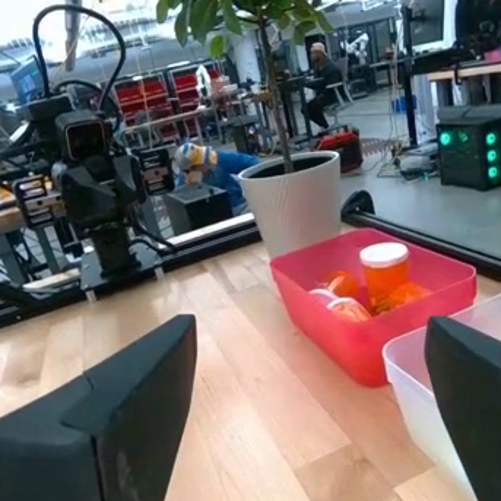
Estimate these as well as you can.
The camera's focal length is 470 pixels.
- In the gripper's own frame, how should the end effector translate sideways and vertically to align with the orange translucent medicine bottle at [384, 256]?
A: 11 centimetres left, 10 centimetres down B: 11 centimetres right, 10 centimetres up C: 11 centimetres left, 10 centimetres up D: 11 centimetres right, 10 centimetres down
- D
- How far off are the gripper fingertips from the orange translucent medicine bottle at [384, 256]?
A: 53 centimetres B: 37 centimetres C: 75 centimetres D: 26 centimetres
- B
